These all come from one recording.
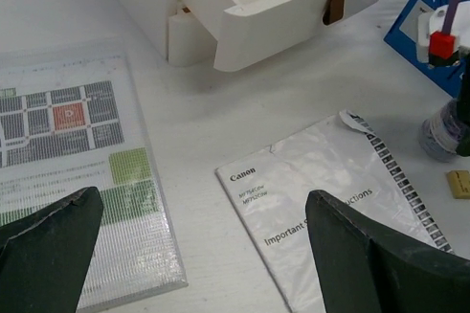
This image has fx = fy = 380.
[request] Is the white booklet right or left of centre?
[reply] Right
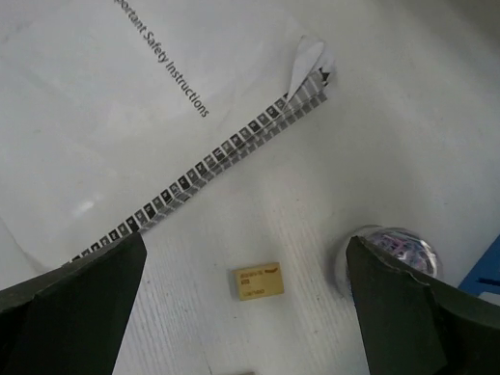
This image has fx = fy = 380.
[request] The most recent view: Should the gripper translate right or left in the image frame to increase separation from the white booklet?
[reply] Right
